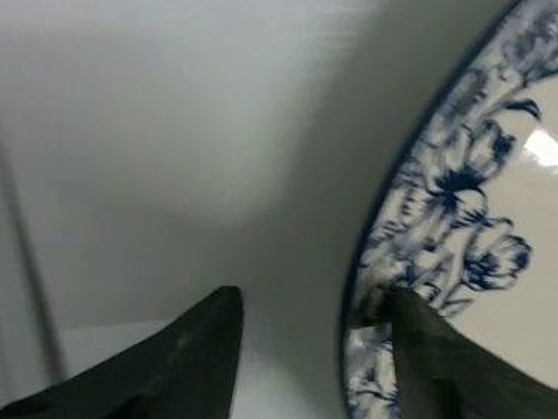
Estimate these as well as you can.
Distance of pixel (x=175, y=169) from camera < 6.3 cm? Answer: No
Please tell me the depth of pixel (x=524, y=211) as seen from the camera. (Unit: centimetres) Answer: Pixel (x=524, y=211) sits about 16.4 cm away.
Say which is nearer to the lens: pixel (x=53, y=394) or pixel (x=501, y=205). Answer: Should be pixel (x=53, y=394).
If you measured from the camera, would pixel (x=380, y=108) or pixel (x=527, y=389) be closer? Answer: Pixel (x=527, y=389), it seems.
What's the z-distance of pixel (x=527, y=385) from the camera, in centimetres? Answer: Maybe 7.9 cm.
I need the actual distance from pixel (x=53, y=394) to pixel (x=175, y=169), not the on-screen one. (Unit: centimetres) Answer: Close to 6.2 cm.
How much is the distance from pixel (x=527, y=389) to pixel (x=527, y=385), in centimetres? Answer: It's about 0.2 cm.
